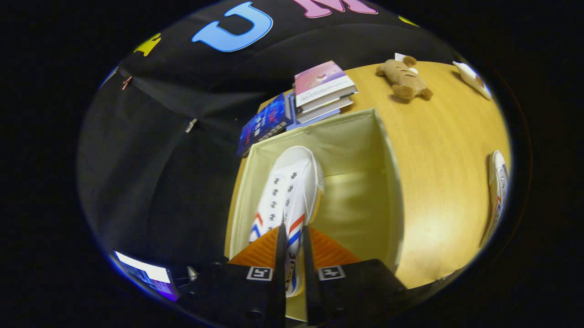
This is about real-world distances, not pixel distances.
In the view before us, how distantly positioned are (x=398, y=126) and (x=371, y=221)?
240 mm

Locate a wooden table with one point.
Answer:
(447, 159)

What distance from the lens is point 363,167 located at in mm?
269

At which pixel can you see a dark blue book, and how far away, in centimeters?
(264, 123), 45.8 centimeters

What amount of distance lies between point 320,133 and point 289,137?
0.141 feet

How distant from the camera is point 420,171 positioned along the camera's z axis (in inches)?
8.18

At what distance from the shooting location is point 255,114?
2.673 feet

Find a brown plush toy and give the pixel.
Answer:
[404, 79]

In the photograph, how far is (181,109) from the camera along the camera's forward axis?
653mm

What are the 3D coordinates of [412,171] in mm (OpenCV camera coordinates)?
(217, 4, 219)

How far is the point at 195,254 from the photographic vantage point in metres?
0.58

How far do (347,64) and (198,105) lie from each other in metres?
0.84

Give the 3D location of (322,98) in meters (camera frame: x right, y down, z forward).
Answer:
(0.062, -0.192, 0.313)

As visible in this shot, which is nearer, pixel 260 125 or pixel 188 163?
pixel 260 125

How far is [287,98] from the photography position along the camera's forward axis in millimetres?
441

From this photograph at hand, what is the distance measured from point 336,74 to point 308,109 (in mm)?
151

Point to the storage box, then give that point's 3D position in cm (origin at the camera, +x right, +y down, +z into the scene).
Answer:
[346, 132], at (6.2, -5.3, 17.2)

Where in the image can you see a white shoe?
(285, 195)

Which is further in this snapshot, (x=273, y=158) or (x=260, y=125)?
(x=260, y=125)

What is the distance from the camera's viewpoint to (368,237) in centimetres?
22.7

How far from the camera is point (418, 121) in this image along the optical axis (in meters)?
0.24

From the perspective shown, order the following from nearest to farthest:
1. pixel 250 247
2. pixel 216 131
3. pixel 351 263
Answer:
1. pixel 351 263
2. pixel 250 247
3. pixel 216 131
